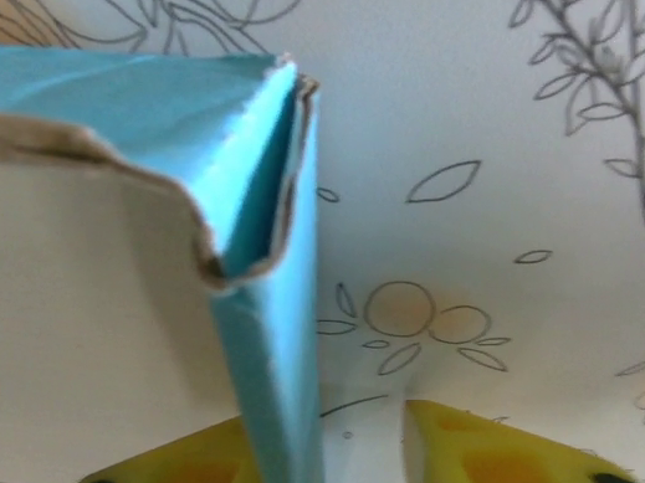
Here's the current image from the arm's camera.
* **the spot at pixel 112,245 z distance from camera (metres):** 0.076
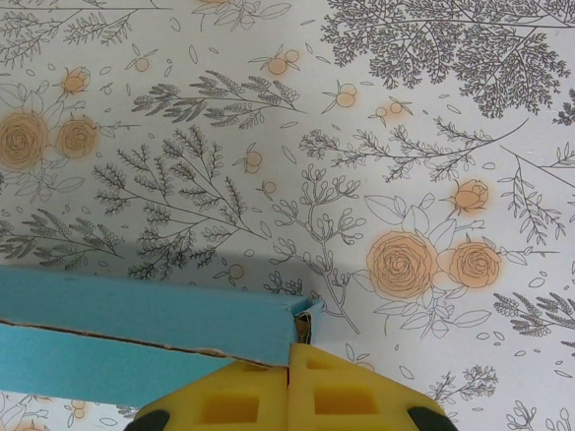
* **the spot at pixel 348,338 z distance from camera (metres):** 0.223
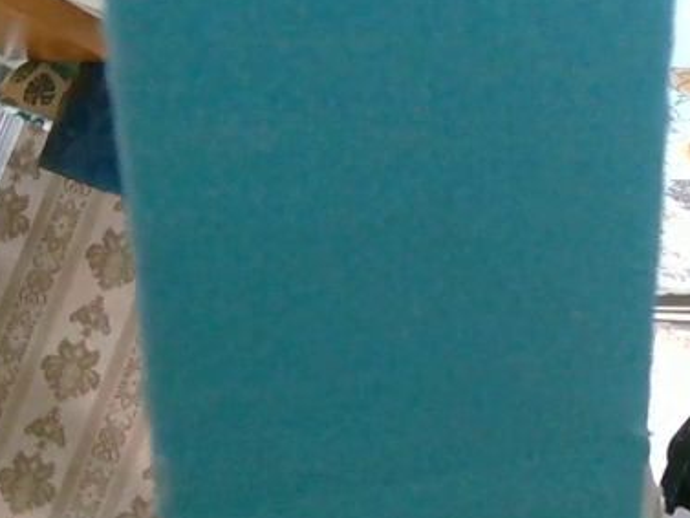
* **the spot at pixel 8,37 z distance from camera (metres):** 0.473
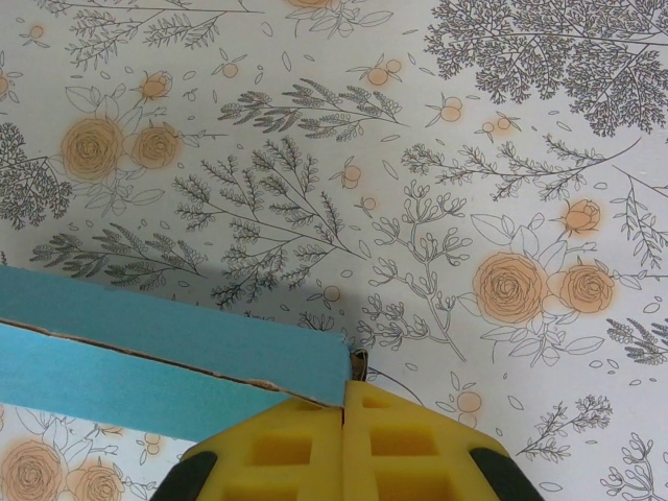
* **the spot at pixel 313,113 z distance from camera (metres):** 0.240
